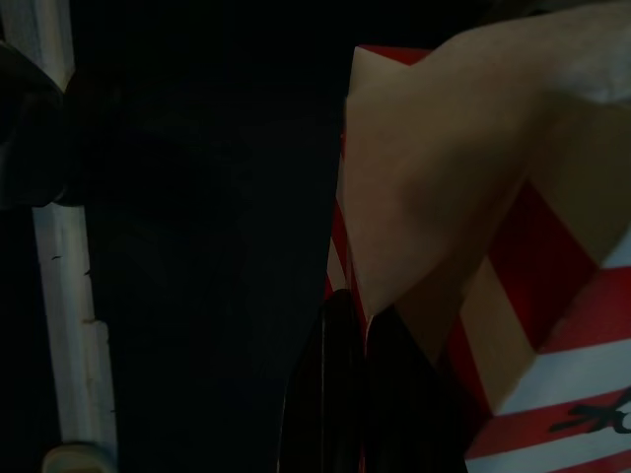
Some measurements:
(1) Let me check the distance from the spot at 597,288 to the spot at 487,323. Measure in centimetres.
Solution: 2.0 centimeters
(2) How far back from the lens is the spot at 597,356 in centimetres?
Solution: 7.1 centimeters
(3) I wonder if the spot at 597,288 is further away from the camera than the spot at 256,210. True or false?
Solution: False
